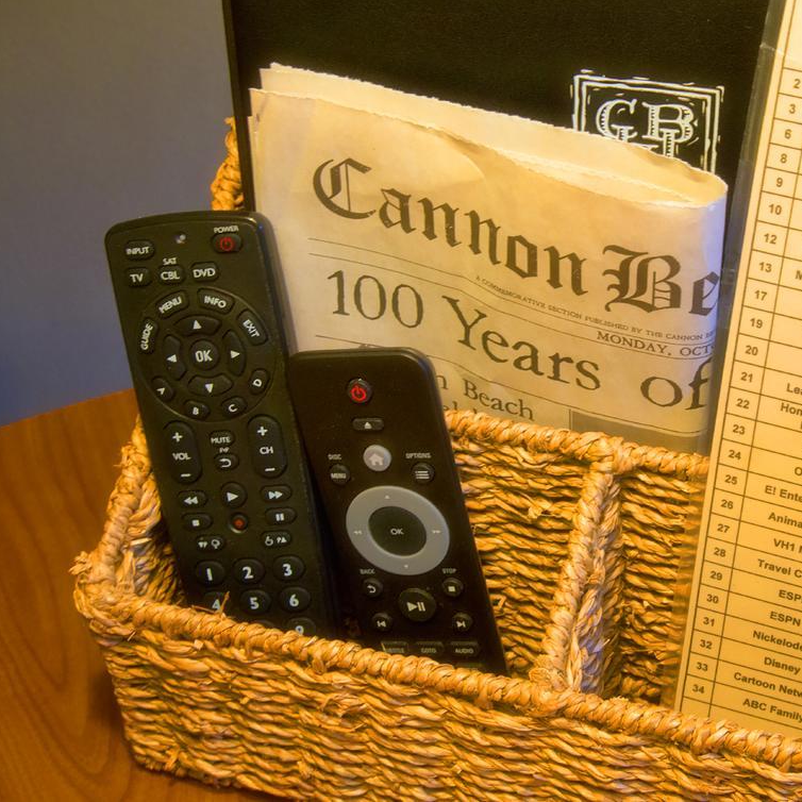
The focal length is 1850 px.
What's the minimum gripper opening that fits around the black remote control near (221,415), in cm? 5.2 cm.
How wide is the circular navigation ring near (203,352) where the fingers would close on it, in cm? 4.7 cm.
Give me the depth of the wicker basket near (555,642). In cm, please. 62.5 cm.
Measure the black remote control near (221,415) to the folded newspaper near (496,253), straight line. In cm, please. 11.5 cm.
